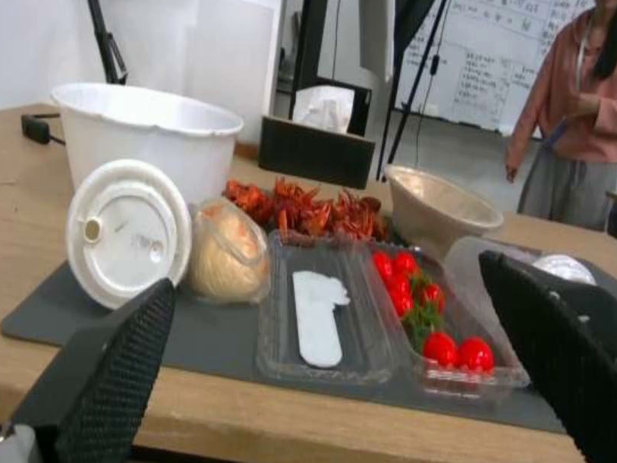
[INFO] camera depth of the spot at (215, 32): 733 millimeters
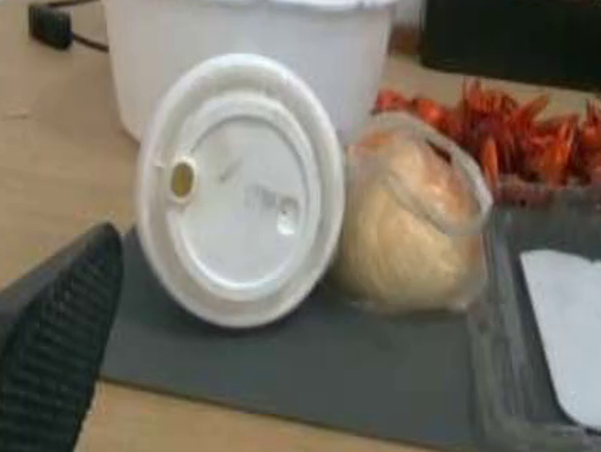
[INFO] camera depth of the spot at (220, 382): 276 millimeters
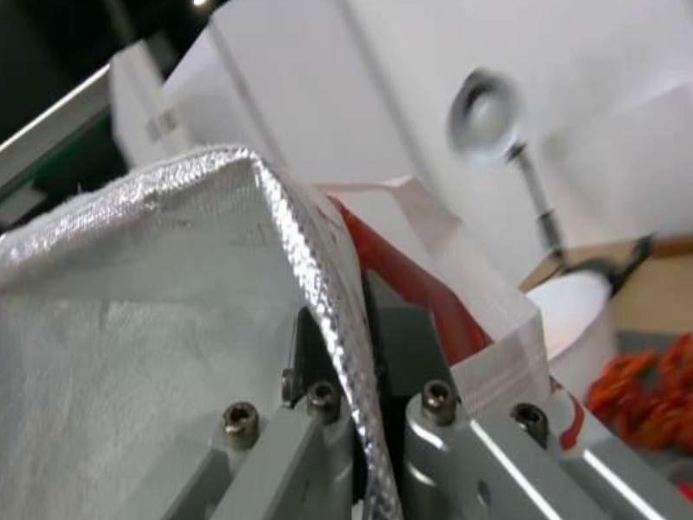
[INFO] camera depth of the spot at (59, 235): 144 millimeters
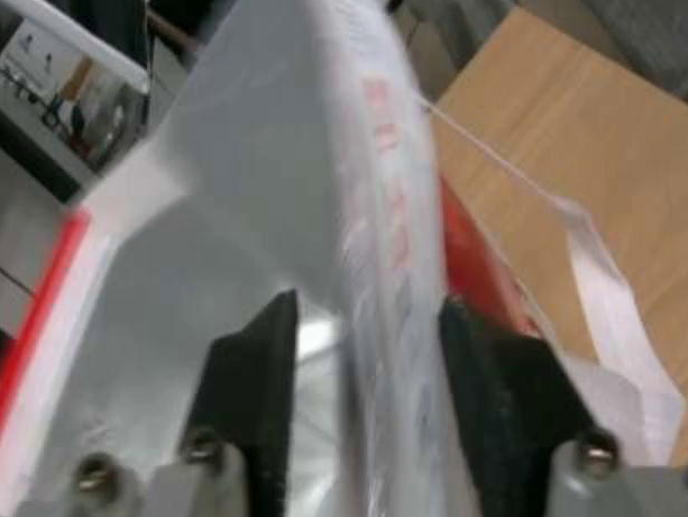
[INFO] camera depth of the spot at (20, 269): 998 millimeters
